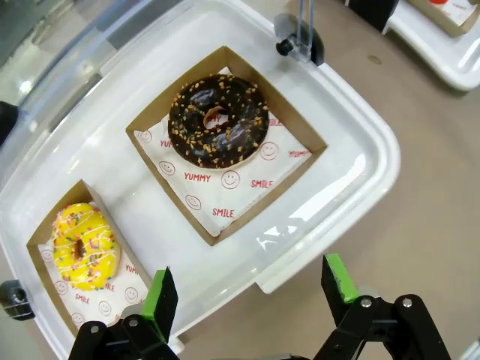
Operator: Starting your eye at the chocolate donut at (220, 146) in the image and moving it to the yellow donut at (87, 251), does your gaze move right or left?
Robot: Left
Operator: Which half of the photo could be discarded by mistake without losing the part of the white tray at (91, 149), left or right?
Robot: Right
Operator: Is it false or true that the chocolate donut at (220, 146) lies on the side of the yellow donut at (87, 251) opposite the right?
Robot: False
